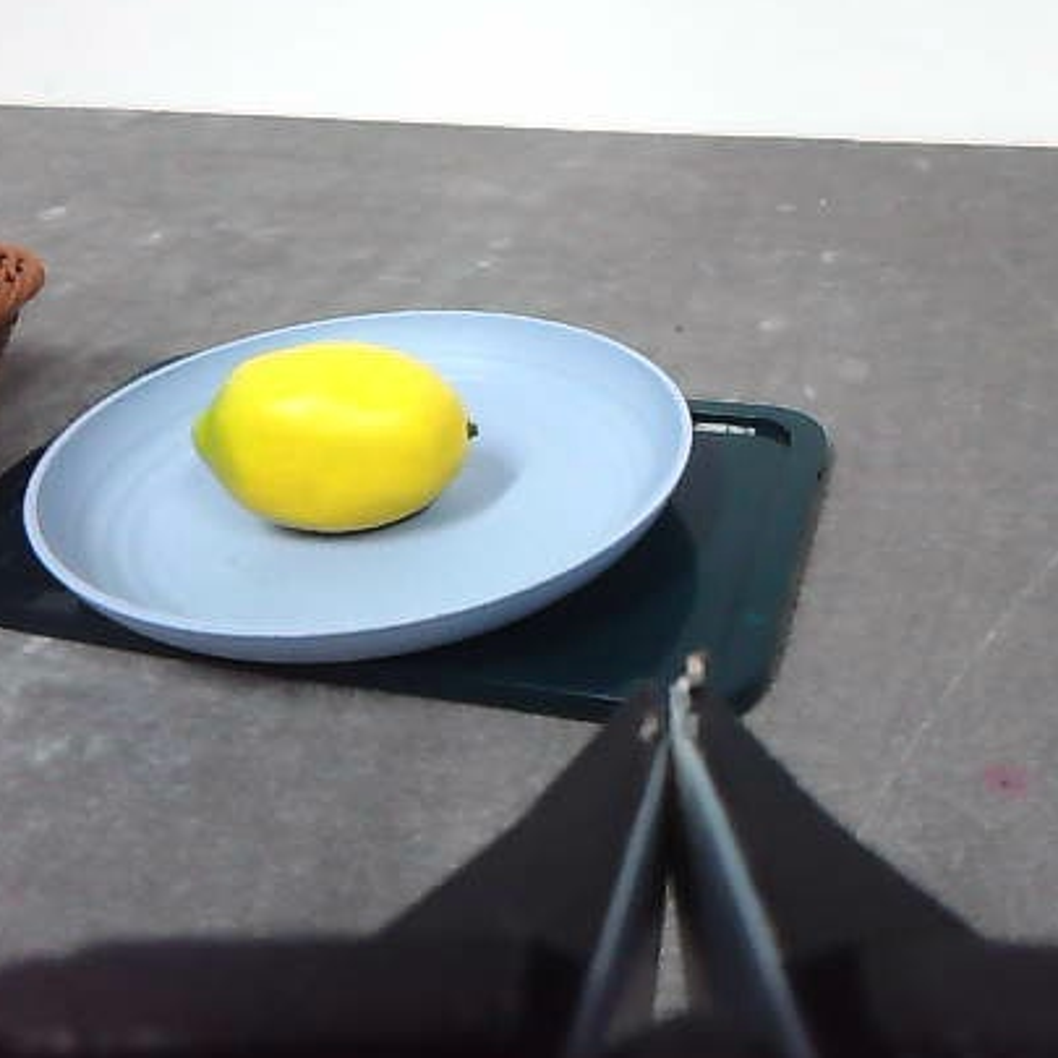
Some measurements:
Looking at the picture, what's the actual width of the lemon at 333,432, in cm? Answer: Somewhere near 5.6cm.
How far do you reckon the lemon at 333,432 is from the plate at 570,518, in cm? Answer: Around 7.6cm, point to point.
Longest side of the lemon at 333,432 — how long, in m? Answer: Around 0.079m, longest side.
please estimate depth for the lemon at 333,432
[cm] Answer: Depth: 33.4cm.
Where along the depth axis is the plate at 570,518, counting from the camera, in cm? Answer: Roughly 36.4cm.
